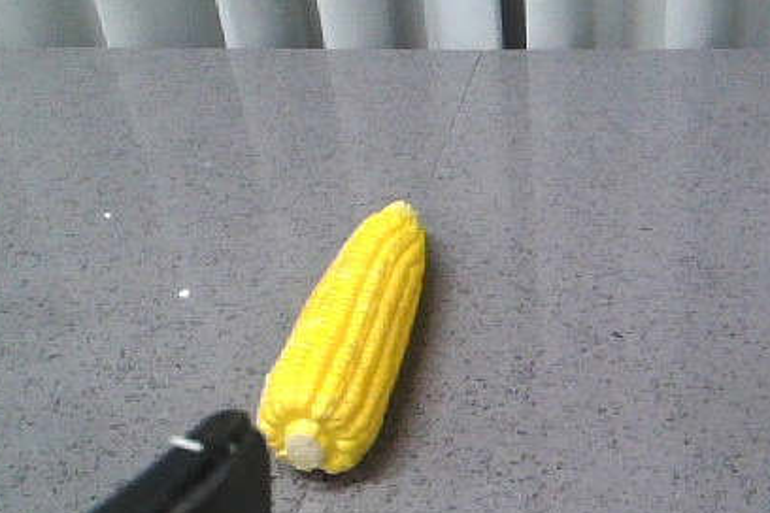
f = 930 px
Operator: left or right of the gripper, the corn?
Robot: left
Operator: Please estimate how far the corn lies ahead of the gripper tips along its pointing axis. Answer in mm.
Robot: 219 mm
